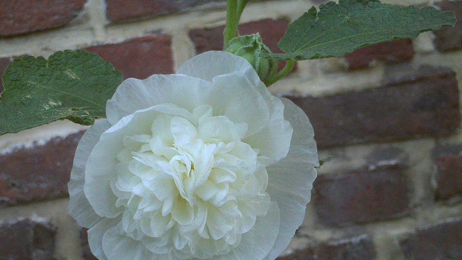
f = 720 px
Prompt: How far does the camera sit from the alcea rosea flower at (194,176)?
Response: 287 mm

